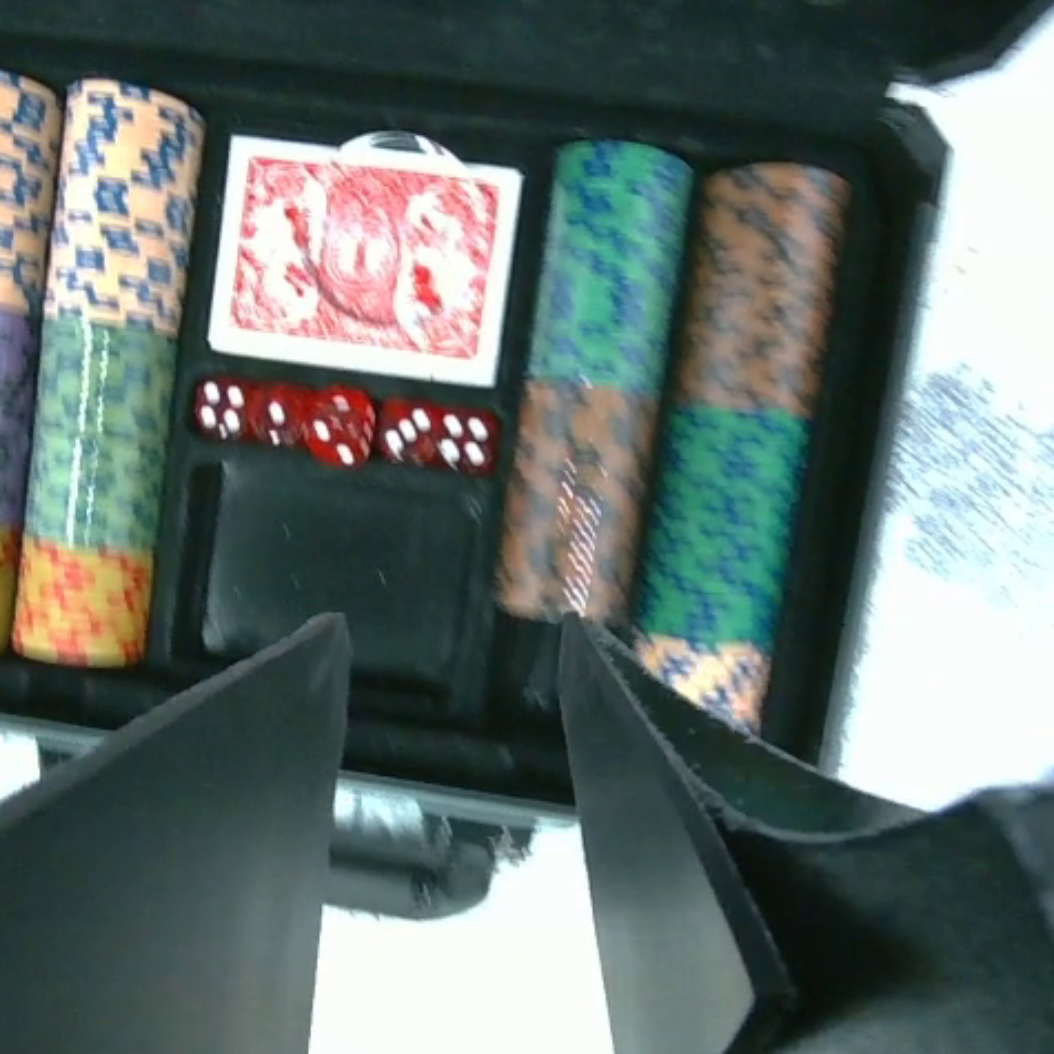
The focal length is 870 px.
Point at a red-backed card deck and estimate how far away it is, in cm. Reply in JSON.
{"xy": [362, 265], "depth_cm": 26.5}
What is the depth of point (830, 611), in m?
0.249
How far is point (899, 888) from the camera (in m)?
0.045
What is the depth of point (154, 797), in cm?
7.3
